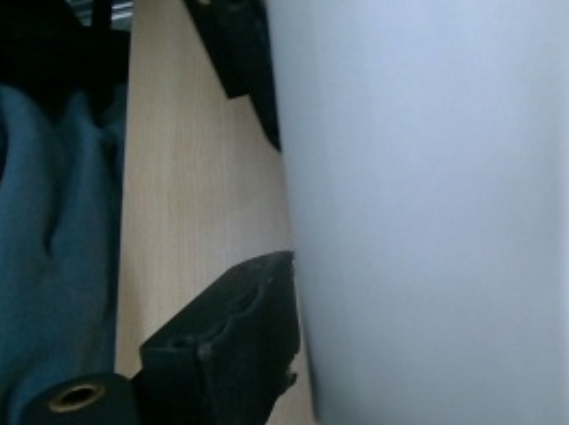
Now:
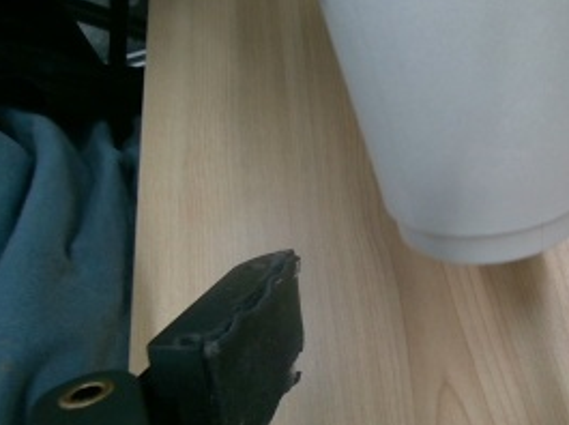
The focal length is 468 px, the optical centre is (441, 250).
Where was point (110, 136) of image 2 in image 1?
[89, 109]
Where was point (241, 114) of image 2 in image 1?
[236, 102]
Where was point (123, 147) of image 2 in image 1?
[103, 123]
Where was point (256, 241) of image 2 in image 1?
[251, 245]
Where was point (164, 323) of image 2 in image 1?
[155, 324]
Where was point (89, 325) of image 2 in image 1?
[70, 331]
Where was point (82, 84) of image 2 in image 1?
[59, 52]
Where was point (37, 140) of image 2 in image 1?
[8, 118]
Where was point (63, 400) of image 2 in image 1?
on the gripper
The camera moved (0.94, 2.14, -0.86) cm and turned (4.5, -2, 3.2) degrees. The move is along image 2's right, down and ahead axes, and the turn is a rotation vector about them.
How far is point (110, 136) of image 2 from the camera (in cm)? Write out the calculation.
In image 1: (89, 109)
Lens distortion: small
Without the rotation = (89, 109) rotated by (-4.5, 2, -3.2) degrees = (114, 170)
Parallax in y = 170 - 136 = 34 px
Pixels from centre = 170 - 250 = -80 px
Depth = (focal length · move down - pixels from centre · move ahead) / parallax = (468 · 2.14 - (-80) · (-0.86)) / 34 = (1001.52 - 68.8) / 34 = 932.72 / 34 = 27.4 cm
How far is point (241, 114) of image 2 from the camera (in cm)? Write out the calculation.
In image 1: (236, 102)
Lens distortion: small
Without the rotation = (236, 102) rotated by (-4.5, 2, -3.2) degrees = (252, 154)
Parallax in y = 154 - 114 = 40 px
Pixels from centre = 154 - 250 = -96 px
Depth = (focal length · move down - pixels from centre · move ahead) / parallax = (468 · 2.14 - (-96) · (-0.86)) / 40 = (1001.52 - 82.56) / 40 = 918.96 / 40 = 23.0 cm
